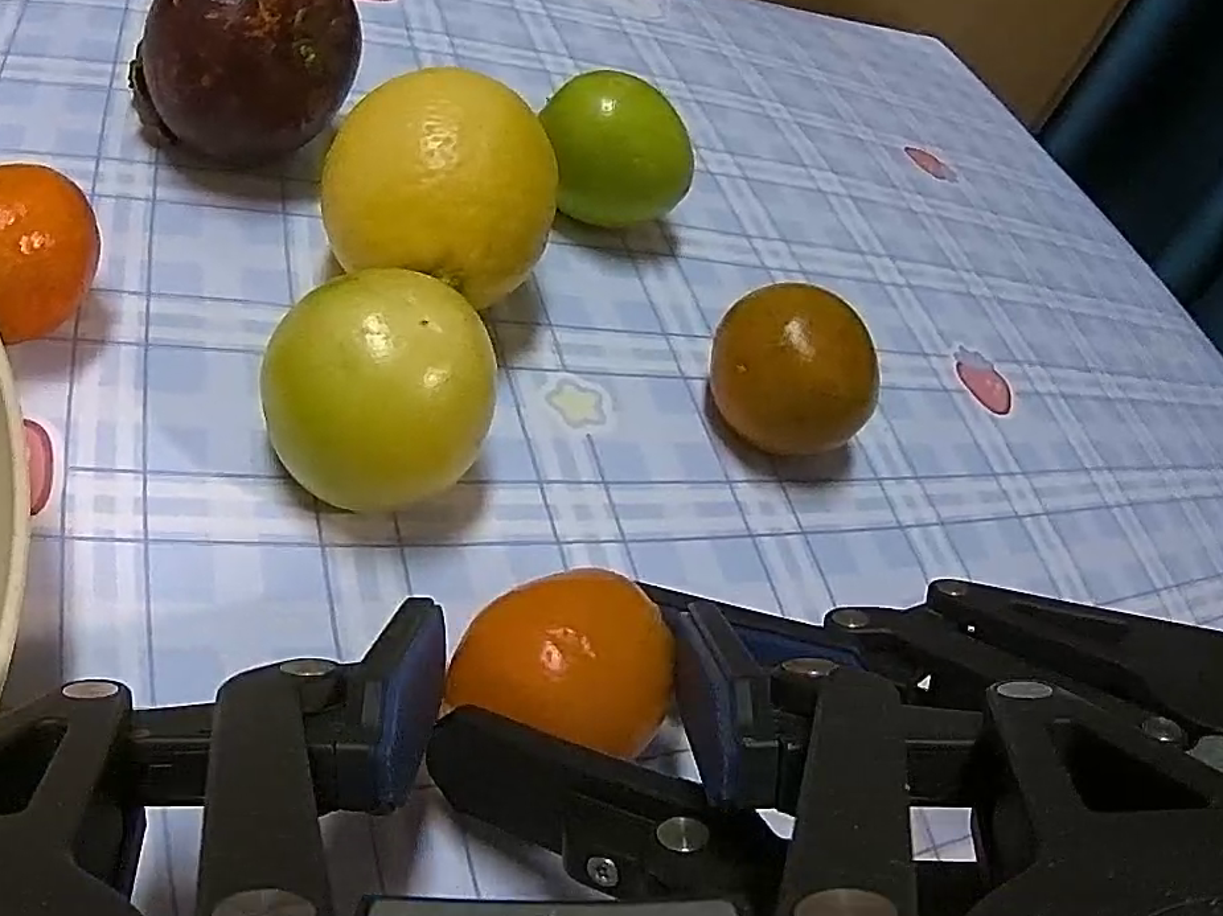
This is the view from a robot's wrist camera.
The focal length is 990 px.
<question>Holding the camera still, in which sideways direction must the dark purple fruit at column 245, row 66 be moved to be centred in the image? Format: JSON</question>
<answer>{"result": "right"}</answer>
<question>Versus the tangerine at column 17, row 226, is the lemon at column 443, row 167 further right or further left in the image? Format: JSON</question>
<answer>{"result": "right"}</answer>
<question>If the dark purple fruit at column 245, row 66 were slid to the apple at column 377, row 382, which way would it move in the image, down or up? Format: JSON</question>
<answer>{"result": "down"}</answer>
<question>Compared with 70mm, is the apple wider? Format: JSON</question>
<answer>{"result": false}</answer>
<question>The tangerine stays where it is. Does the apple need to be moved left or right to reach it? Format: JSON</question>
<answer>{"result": "left"}</answer>
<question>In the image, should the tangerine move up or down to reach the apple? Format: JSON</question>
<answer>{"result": "down"}</answer>
